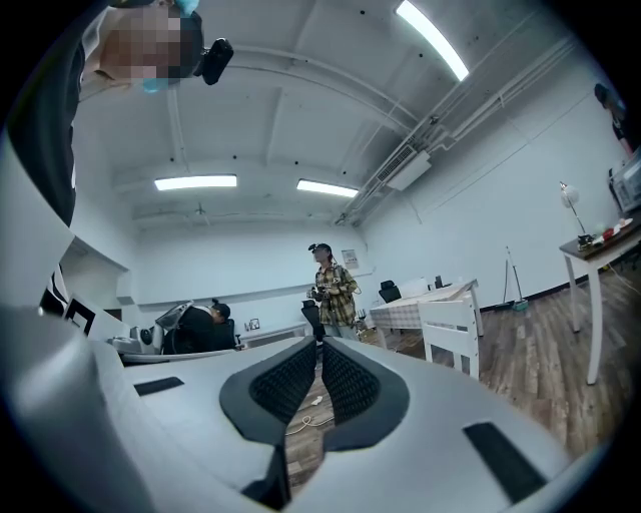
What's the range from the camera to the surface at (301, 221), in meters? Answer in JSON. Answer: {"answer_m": 3.814}
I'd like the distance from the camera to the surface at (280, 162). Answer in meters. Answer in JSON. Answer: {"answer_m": 2.386}
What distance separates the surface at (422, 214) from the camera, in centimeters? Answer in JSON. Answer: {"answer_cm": 283.0}
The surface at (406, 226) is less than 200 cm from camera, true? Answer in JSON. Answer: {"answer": false}
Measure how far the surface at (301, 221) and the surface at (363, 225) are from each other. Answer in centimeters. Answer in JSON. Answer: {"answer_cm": 190.1}
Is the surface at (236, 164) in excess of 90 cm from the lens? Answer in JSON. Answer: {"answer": true}
